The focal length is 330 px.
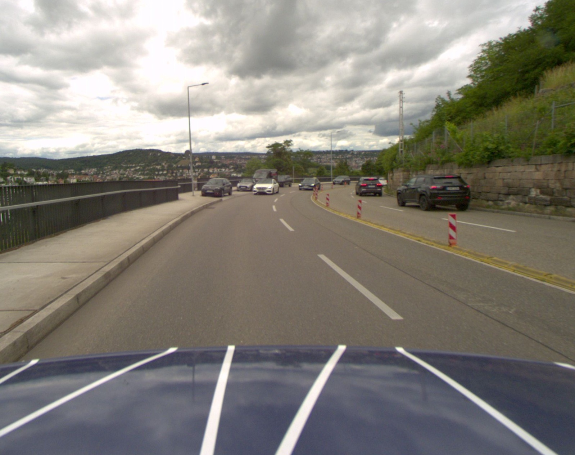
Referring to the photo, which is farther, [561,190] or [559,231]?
[561,190]

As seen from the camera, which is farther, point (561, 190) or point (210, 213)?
point (210, 213)

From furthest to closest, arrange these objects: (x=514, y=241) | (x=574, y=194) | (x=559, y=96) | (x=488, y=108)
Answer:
(x=488, y=108)
(x=559, y=96)
(x=574, y=194)
(x=514, y=241)

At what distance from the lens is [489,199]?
1609cm

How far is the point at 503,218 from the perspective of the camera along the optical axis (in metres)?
14.0

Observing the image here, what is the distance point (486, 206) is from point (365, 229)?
26.5 ft

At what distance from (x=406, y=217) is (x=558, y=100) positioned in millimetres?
10234

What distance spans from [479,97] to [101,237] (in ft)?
101

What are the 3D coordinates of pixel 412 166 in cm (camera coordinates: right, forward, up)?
(853, 2484, 446)

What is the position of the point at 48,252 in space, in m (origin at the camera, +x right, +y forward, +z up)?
(-5.15, 6.39, -0.57)

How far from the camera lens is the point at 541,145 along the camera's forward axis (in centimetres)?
1463

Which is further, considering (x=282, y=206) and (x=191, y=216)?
(x=282, y=206)

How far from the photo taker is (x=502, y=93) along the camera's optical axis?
85.8 feet

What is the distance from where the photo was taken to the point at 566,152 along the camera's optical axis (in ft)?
40.0

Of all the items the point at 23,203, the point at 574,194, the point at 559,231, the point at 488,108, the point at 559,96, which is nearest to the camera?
the point at 23,203

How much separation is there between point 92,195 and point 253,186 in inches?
1001

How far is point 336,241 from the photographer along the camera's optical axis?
8971 mm

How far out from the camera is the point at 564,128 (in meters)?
14.2

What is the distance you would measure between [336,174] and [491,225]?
66178 mm

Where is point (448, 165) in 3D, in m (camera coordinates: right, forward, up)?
(8.48, 19.34, 3.50)

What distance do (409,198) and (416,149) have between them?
13208mm

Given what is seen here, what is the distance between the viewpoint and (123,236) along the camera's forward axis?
8.22m

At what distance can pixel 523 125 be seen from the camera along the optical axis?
50.0 feet
